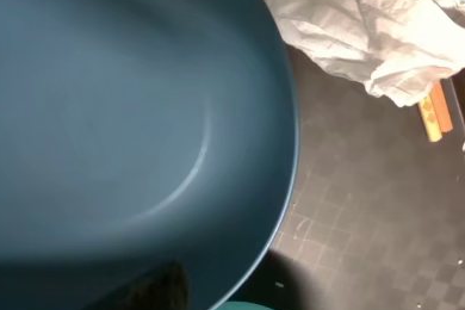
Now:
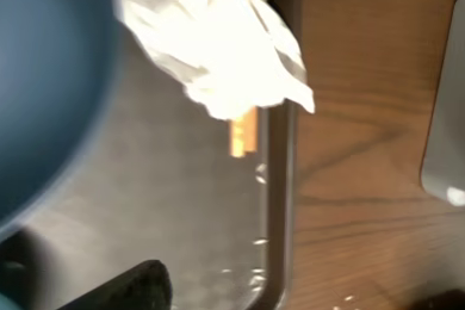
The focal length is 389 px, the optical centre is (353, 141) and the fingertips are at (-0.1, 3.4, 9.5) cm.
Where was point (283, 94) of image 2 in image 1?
out of view
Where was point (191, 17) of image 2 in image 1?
[345, 10]
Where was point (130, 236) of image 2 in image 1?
[360, 244]
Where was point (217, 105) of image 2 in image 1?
[400, 92]
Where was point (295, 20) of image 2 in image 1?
out of view
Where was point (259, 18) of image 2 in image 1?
out of view
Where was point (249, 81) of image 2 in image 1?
[424, 55]
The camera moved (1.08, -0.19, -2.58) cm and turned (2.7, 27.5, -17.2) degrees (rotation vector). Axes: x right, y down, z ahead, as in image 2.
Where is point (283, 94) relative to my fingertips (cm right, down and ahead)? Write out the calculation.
In image 1: out of view, so can't triangulate
Depth ≈ 21.3 cm
Right of the camera = (x − centre x) × depth ÷ focal length = (283 − 353) × 21.3 ÷ 389 = -3.8 cm
Down from the camera = (y − centre y) × depth ÷ focal length = (94 − 141) × 21.3 ÷ 389 = -2.6 cm
Offset = (right, down, depth) − fingertips = (-3.8, -2.6, 21.3) − (-0.1, 3.4, 9.5) = (-3.7, -6.0, 11.8) cm
Between the fingers? no
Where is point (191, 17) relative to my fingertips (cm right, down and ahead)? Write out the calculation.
In image 1: (345, 10)
Lens distortion: small
Without the rotation = (345, 10) rotated by (-2.7, -27.5, 17.2) degrees = (189, -9)
Parallax in y = -9 − 17 = -26 px
Pixels from centre = -9 − 141 = -150 px
Depth = (focal length × move down − pixels from centre × move ahead) ÷ parallax = (389 × (-0.19) − (-150) × (-2.58)) ÷ (-26) = (-73.91 − 387) ÷ (-26) = -460.91 ÷ (-26) = 17.7 cm
Right of the camera = (x − centre x) × depth ÷ focal length = (191 − 353) × 17.7 ÷ 389 = -7.4 cm
Down from the camera = (y − centre y) × depth ÷ focal length = (17 − 141) × 17.7 ÷ 389 = -5.6 cm
Offset = (right, down, depth) − fingertips = (-7.4, -5.6, 17.7) − (-0.1, 3.4, 9.5) = (-7.3, -9.0, 8.2) cm
Between the fingers? no
